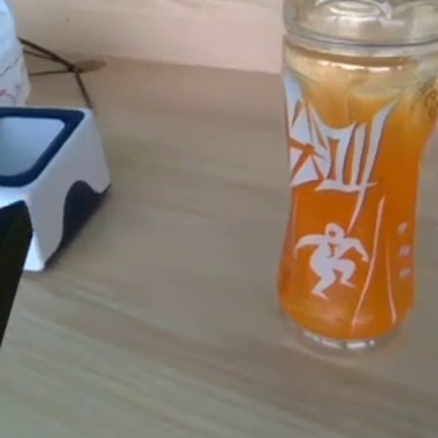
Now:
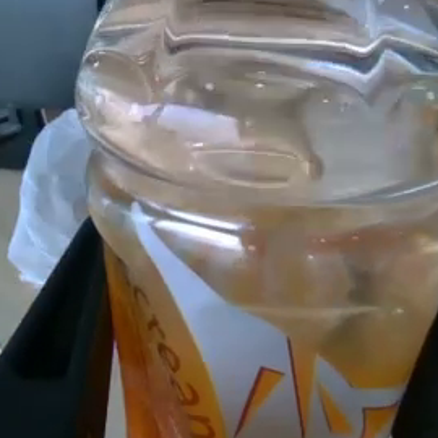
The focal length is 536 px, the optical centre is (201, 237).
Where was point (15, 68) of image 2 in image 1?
out of view
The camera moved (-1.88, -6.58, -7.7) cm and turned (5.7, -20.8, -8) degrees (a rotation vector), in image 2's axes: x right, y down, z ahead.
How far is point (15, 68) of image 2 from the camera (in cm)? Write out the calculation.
Match in image 1: out of view, so can't triangulate
Depth ~ 112.9 cm
